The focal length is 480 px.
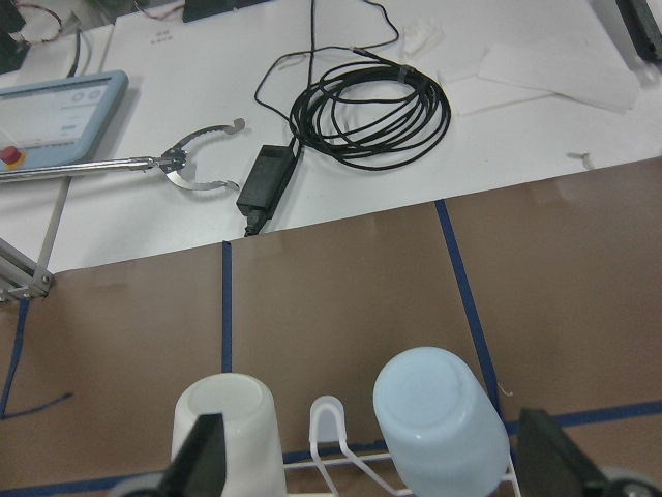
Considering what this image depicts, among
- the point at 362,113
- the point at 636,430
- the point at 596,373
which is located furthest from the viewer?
the point at 362,113

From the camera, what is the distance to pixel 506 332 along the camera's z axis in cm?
42.3

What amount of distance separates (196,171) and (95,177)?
0.559 feet

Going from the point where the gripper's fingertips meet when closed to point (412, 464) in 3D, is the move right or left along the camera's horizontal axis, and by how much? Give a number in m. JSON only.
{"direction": "right", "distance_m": 0.037}

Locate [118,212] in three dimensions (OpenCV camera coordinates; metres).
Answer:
(-0.310, -0.052, 0.695)

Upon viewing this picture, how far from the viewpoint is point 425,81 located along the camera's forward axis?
2.248ft

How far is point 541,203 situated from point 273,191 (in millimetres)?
322

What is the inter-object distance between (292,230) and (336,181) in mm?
148

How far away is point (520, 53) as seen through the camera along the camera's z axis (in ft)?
2.295

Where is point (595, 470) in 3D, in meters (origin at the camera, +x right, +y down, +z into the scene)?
(0.060, 0.051, 0.110)

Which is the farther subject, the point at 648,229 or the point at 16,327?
the point at 16,327

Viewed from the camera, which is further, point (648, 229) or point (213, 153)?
point (213, 153)

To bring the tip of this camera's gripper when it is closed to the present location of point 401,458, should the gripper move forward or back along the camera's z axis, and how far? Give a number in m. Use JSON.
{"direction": "forward", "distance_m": 0.141}

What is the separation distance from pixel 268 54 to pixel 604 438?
0.735 meters

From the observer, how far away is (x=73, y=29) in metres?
1.032

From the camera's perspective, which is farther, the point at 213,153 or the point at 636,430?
the point at 213,153

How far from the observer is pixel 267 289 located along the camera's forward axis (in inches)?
19.48

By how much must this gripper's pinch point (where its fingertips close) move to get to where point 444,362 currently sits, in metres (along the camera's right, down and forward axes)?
(0.059, 0.015, 0.147)

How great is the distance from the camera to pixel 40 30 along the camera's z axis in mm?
1030

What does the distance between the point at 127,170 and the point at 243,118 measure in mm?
194

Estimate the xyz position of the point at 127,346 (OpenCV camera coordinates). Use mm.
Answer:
(-211, 100, 494)

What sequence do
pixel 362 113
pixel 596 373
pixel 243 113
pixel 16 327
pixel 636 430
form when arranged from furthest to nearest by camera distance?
pixel 243 113
pixel 362 113
pixel 16 327
pixel 596 373
pixel 636 430

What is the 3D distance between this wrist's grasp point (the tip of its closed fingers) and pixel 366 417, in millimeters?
265

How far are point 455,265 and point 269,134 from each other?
383 mm

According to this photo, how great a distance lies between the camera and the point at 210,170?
2.312 ft

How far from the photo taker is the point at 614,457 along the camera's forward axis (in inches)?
14.11

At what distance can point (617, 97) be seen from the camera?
62.3 cm
